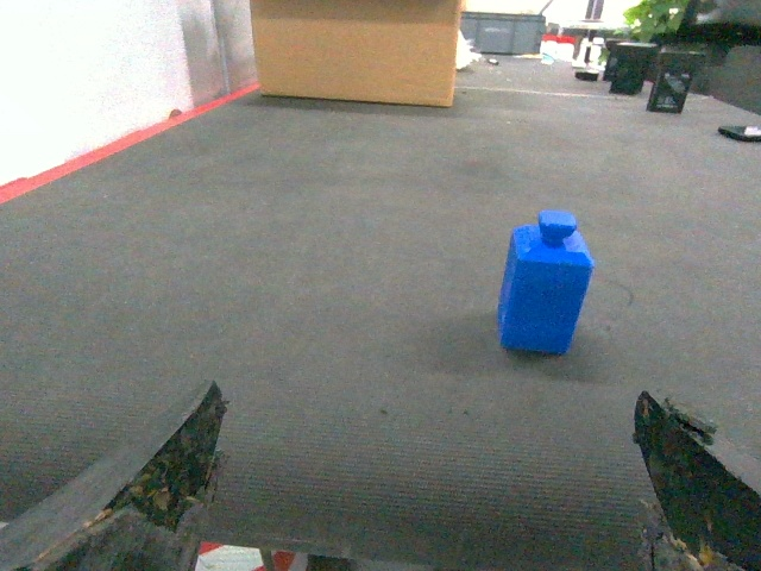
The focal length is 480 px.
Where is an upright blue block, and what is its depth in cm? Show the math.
Location: (545, 286)
Opposite edges: (532, 351), (560, 211)
Apparent size = sqrt((560 - 532)**2 + (351 - 211)**2) = 143 px
True size ~ 9.4 cm
Distance = focal length * true size / apparent size = 480 * 9.4 / 143 = 31.6 cm
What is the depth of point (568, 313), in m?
0.31
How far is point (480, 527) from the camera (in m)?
0.23
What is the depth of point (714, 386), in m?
0.30
